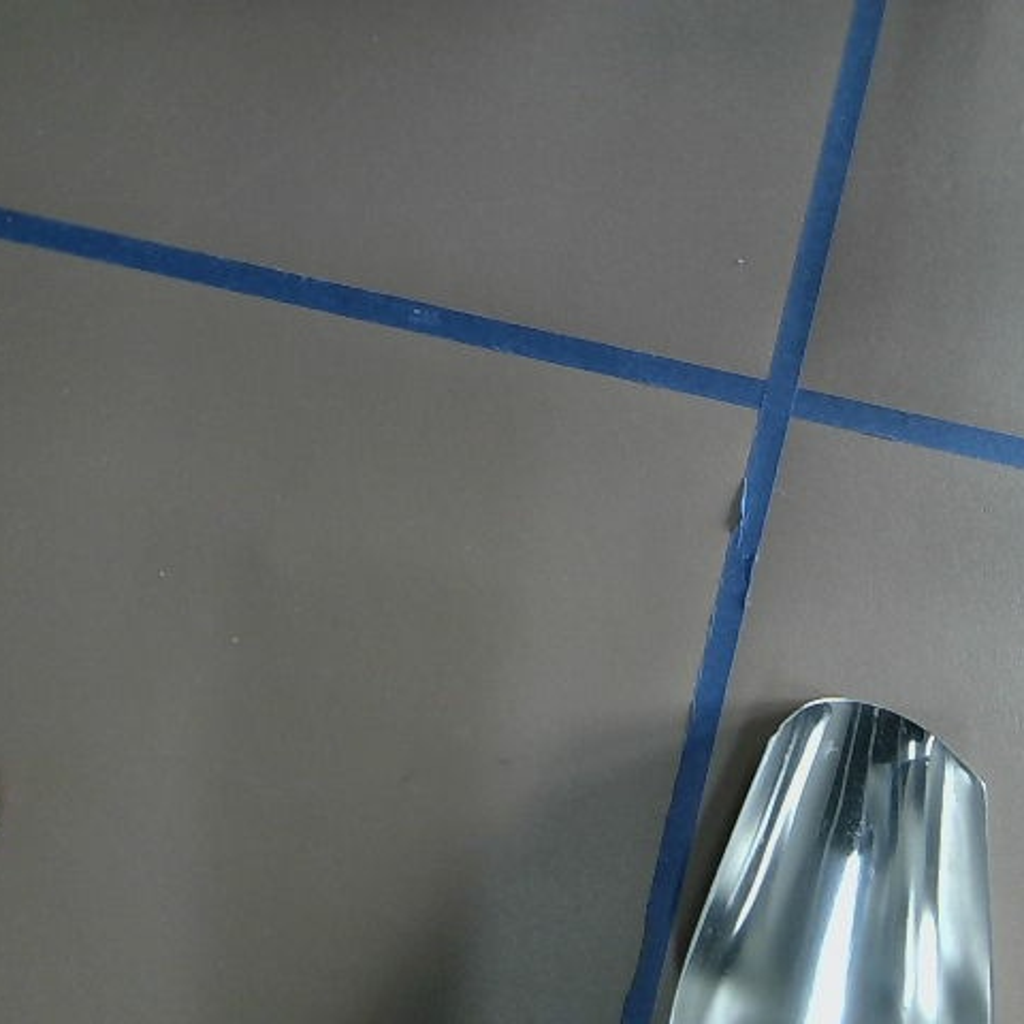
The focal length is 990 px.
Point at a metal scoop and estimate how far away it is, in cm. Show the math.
Pixel: (845, 916)
Endpoints: (722, 861), (986, 861)
Apparent size = 986 - 722 = 264 px
Actual size ≈ 8.6 cm
Distance from the camera = focal length × actual size / apparent size = 990 × 8.6 / 264 = 32.2 cm
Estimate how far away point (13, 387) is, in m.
0.32
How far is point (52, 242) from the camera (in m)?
0.32
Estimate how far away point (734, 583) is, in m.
0.33
